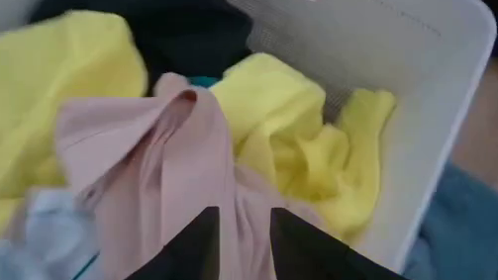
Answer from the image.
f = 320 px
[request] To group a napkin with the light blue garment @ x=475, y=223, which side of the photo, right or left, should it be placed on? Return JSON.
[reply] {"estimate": "right"}
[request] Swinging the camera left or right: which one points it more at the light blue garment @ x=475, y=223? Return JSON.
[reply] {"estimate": "right"}
